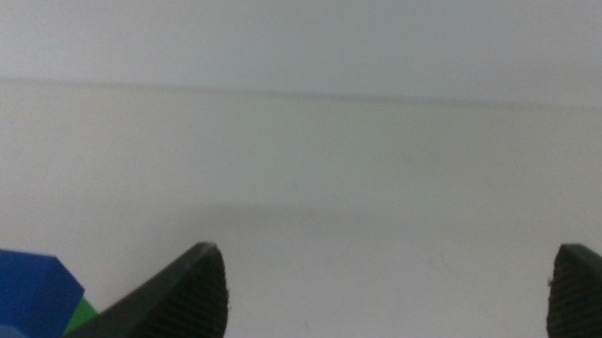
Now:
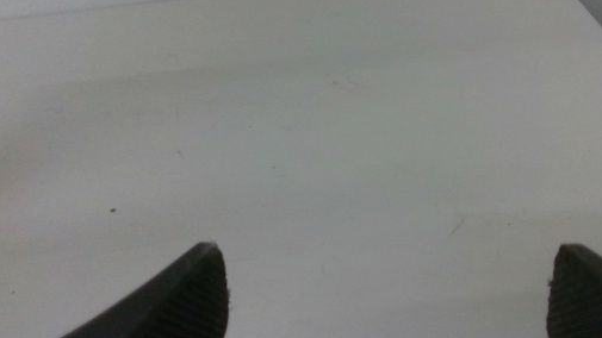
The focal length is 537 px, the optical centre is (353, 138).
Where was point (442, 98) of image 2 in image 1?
[523, 312]
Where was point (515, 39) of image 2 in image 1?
[594, 244]
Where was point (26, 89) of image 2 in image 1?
[176, 204]
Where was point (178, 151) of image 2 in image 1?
[307, 325]
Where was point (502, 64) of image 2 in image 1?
hidden
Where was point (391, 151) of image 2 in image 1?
out of view
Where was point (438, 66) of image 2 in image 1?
[523, 264]
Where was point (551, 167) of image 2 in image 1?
out of view
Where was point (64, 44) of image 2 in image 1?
[200, 142]
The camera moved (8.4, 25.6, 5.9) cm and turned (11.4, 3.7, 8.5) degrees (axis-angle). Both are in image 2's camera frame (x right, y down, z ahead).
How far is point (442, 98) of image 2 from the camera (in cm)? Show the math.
In image 1: (523, 312)
Lens distortion: small
With the camera's turn undone = (523, 312) rotated by (-11.4, -3.7, -8.5) degrees = (532, 407)
Shift in y = 407 − 98 = 309 px
Pixels from centre = 407 − 138 = 269 px
Depth = (focal length × move down − pixels from centre × move ahead) / shift = (537 × 25.6 − 269 × 5.9) / 309 = (13747.2 − 1587.1) / 309 = 12160.1 / 309 = 39.4 cm
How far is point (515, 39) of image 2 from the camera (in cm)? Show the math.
In image 1: (594, 244)
Lens distortion: small
With the camera's turn undone = (594, 244) rotated by (-11.4, -3.7, -8.5) degrees = (586, 320)
Shift in y = 320 − 39 = 281 px
Pixels from centre = 320 − 138 = 182 px
Depth = (focal length × move down − pixels from centre × move ahead) / shift = (537 × 25.6 − 182 × 5.9) / 281 = (13747.2 − 1073.8) / 281 = 12673.4 / 281 = 45.1 cm
